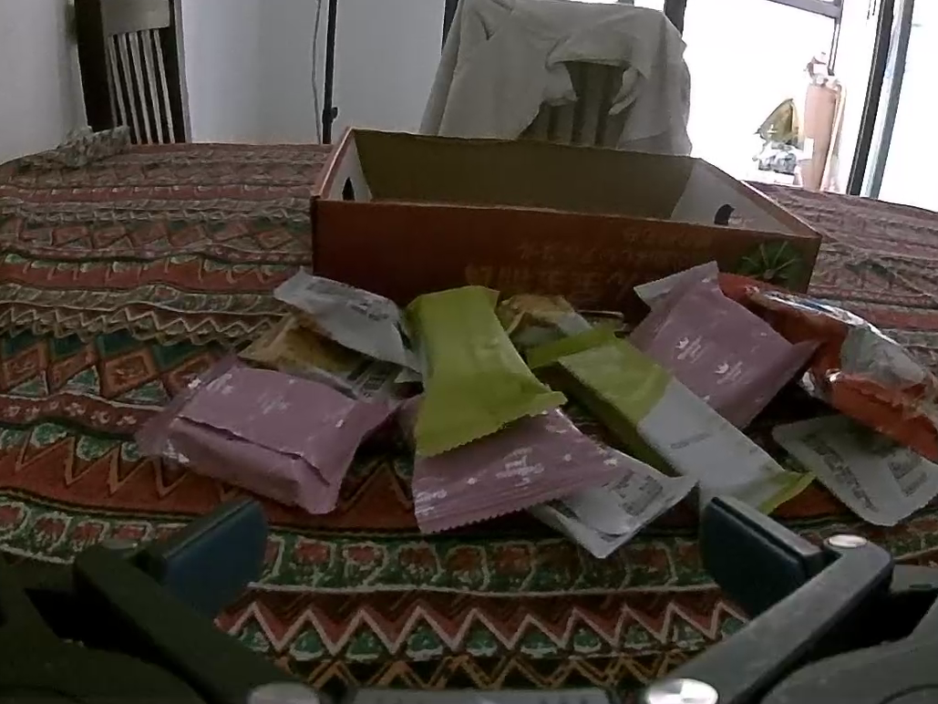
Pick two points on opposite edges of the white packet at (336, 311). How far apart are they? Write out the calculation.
Physical size ≈ 7.0 cm
Edges: (278, 288), (406, 338)
Size in the image = √((406 − 278)² + (338 − 288)²) = 137 px
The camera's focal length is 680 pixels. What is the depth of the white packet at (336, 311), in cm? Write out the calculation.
Depth = focal length × physical size / size in the image = 680 × 7.0 / 137 = 34.7 cm
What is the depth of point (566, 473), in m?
0.248
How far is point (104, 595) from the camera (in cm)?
7.4
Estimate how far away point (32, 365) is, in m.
0.318
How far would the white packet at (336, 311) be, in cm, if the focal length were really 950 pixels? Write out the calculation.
Depth = focal length × physical size / size in the image = 950 × 7.0 / 137 = 48.5 cm
